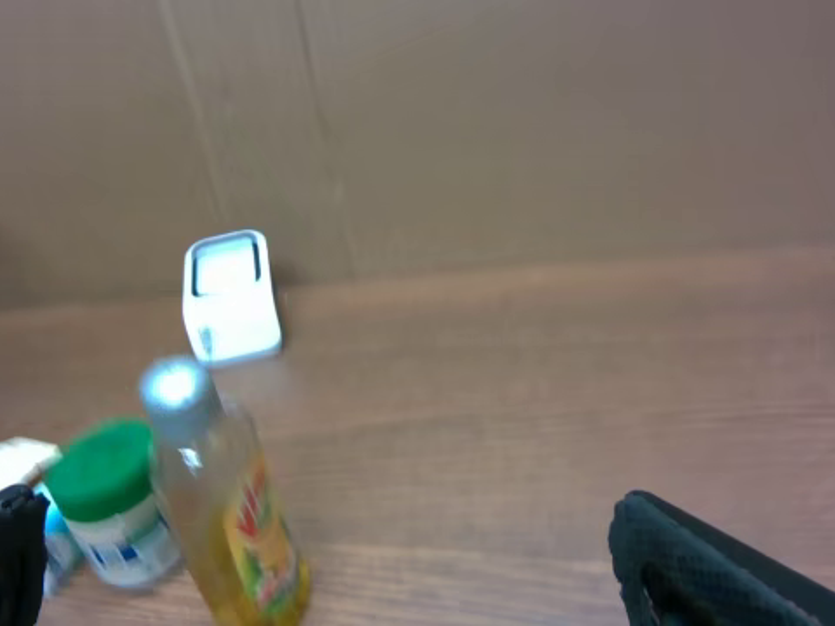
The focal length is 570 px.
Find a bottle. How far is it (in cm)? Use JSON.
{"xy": [249, 567], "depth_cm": 26.8}
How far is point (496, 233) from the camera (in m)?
0.612
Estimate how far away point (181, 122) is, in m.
0.630
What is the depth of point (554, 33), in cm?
50.8
